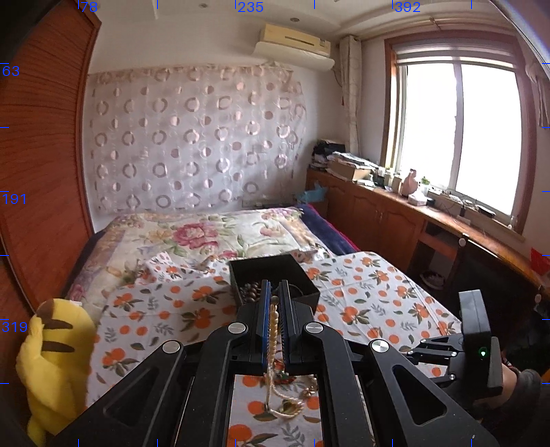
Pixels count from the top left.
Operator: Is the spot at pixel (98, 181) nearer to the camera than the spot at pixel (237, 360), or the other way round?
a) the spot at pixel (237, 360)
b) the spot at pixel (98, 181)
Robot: a
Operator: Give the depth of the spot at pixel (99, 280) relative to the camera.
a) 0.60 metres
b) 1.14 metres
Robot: a
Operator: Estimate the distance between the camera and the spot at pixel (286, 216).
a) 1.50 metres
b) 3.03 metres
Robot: a
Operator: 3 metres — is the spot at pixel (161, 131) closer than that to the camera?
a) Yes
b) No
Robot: a
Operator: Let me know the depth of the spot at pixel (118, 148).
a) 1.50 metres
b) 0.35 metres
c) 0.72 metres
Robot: a
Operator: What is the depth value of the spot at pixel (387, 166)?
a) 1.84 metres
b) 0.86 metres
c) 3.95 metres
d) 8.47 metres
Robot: a
